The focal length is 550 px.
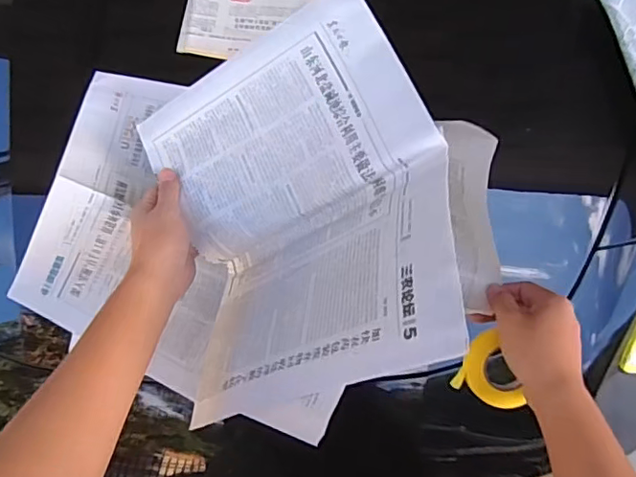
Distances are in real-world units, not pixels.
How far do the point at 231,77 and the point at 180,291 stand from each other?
0.735 ft

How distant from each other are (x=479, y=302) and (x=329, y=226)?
0.614ft

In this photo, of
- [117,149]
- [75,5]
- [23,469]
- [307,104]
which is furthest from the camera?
[75,5]

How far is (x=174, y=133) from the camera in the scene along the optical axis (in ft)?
1.85

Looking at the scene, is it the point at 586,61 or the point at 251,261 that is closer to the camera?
the point at 251,261

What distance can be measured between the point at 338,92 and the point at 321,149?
0.06 metres

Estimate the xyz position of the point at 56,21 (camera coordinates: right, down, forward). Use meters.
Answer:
(-1.091, -0.904, 2.112)

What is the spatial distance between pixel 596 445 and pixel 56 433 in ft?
1.31

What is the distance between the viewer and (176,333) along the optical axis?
0.64 metres

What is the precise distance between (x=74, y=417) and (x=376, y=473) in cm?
72.7

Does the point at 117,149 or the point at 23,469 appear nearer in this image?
the point at 23,469

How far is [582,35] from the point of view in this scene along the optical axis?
2.471 feet

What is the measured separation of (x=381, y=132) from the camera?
483 millimetres

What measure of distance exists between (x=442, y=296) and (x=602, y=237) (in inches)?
19.19

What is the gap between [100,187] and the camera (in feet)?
1.94

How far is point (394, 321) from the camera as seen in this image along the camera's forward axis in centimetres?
38.4

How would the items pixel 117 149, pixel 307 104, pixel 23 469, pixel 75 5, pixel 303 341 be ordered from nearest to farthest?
pixel 23 469 → pixel 303 341 → pixel 307 104 → pixel 117 149 → pixel 75 5

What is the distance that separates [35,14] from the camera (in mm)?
2037

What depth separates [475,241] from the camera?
576mm

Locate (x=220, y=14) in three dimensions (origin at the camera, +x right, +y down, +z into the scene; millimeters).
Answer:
(-137, -317, 739)

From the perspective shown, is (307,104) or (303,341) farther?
(307,104)

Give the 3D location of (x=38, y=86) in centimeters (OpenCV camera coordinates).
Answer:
(-114.8, -62.3, 209.8)

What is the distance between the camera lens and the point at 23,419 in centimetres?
38.7
